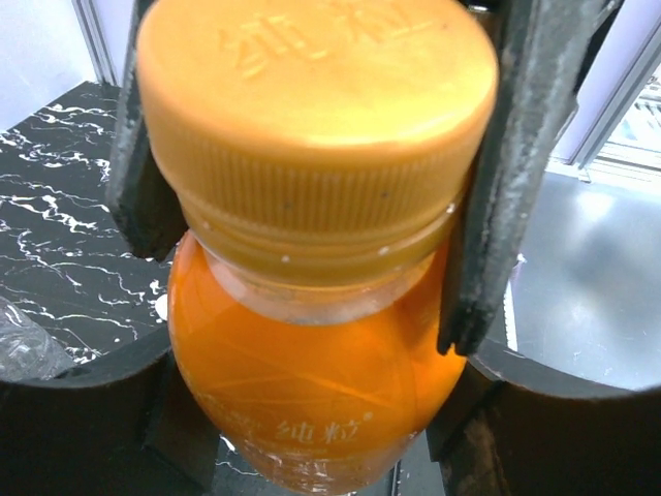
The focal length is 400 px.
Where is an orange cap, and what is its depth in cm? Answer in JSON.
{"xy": [315, 126], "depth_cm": 3.9}
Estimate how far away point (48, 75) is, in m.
0.769
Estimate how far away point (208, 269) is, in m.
0.069
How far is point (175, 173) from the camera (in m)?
0.048
